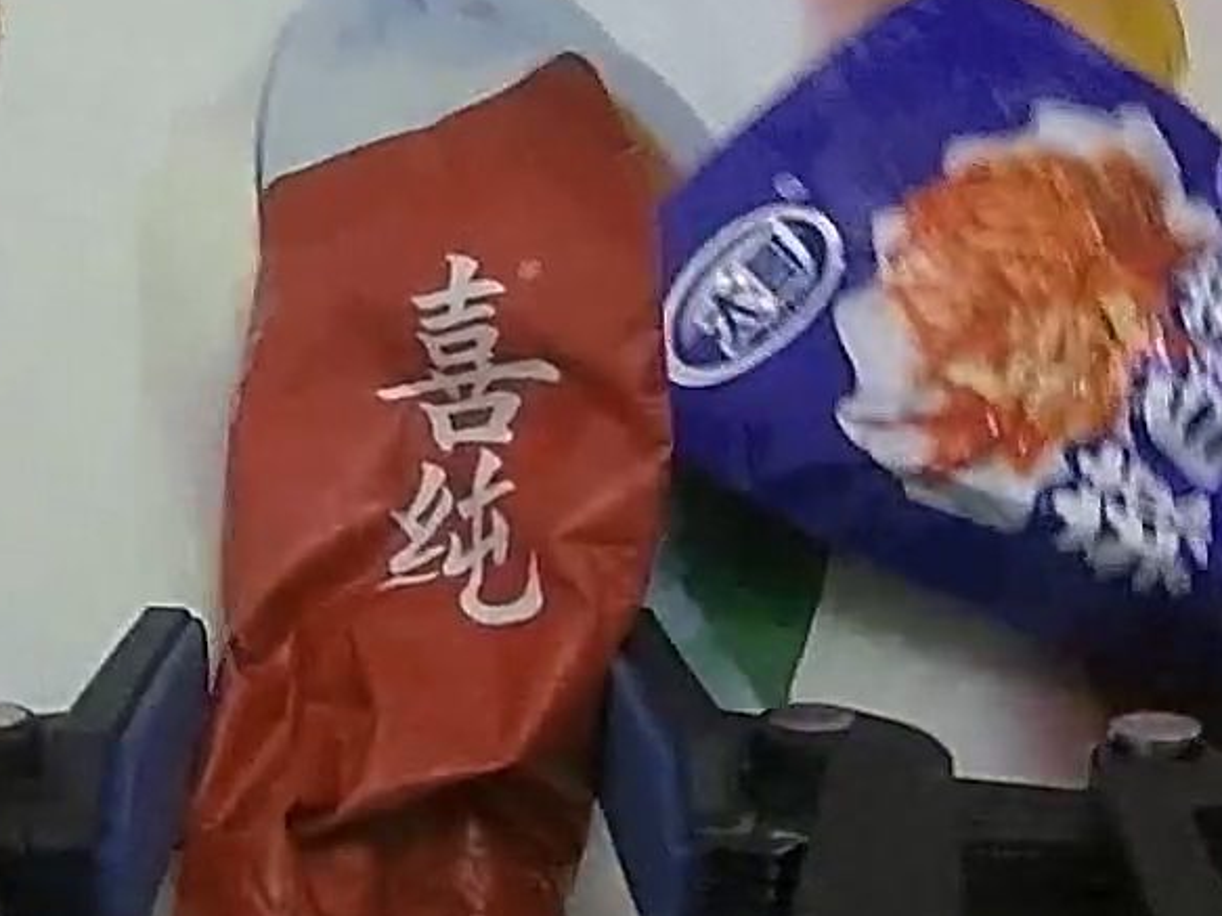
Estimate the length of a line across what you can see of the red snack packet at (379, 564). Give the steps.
Physical span ≈ 3.9 cm
Edge pixels: (223, 545), (641, 597)
Span in pixels = sqrt((641 - 223)^2 + (597 - 545)^2) = 421 px
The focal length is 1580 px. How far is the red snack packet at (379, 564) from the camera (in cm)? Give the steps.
Distance = focal length * physical span / span in pixels = 1580 * 3.9 / 421 = 14.6 cm
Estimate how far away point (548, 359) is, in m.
0.15
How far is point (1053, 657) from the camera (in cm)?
18.8
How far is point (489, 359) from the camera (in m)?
0.15
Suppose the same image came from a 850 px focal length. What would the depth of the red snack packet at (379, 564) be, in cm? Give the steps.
Distance = focal length * physical span / span in pixels = 850 * 3.9 / 421 = 7.9 cm
